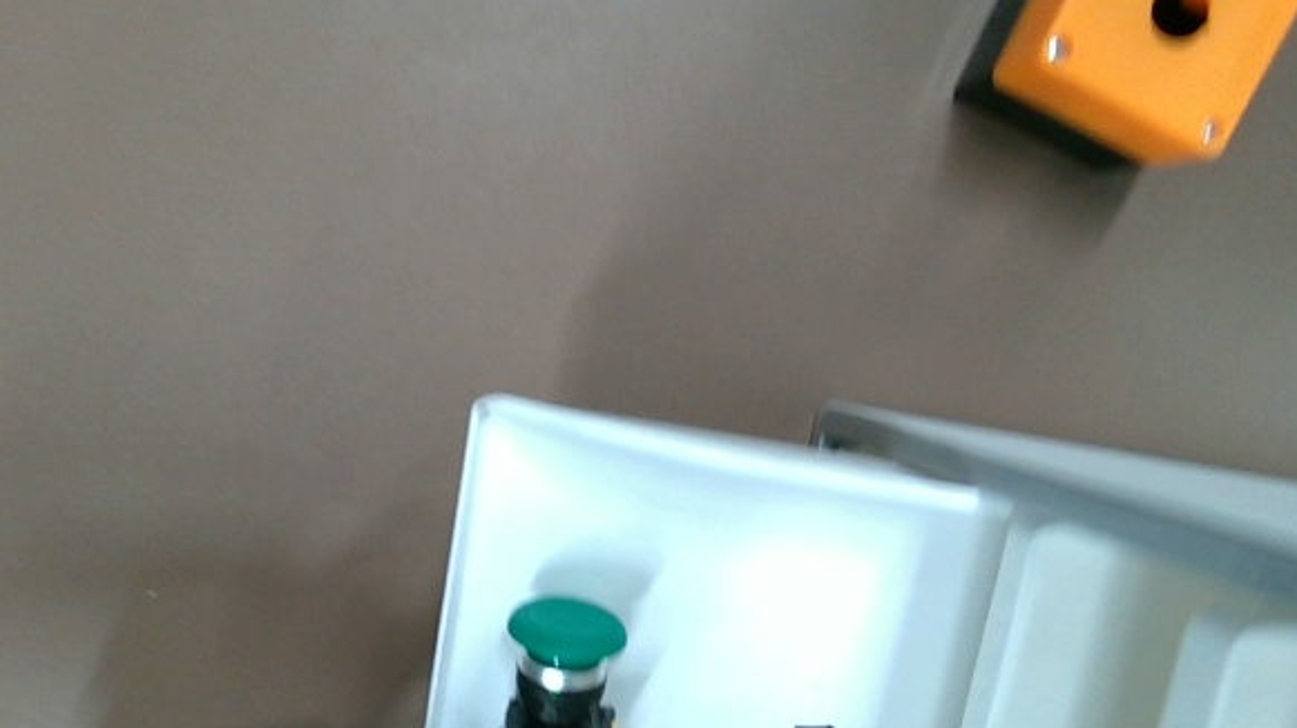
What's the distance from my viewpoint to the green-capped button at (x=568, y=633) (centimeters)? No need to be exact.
27 centimeters
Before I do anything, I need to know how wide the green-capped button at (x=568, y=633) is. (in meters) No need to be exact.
0.04 meters
